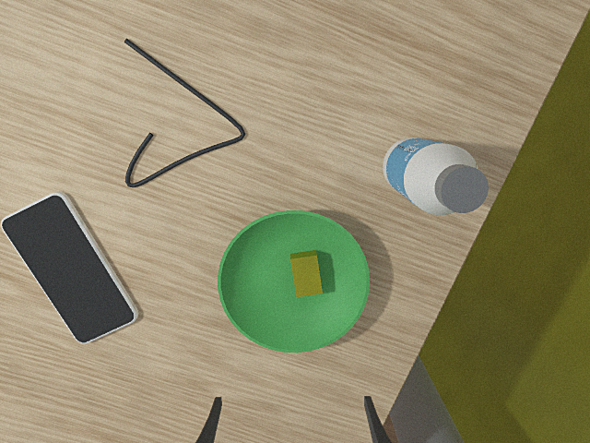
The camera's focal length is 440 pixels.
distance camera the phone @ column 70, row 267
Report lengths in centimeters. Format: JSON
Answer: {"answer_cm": 41.4}
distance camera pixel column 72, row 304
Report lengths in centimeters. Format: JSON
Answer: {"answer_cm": 42.3}
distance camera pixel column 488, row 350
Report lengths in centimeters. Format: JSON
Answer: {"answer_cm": 93.1}
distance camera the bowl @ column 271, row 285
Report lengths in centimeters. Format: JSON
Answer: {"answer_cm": 42.5}
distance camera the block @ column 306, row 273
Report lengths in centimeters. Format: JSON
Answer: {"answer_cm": 40.4}
